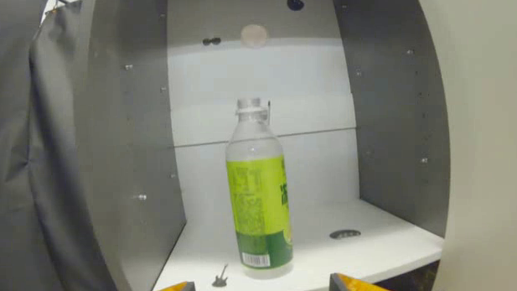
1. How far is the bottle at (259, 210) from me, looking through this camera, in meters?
0.27 m.
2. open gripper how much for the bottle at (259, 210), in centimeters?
6 cm.
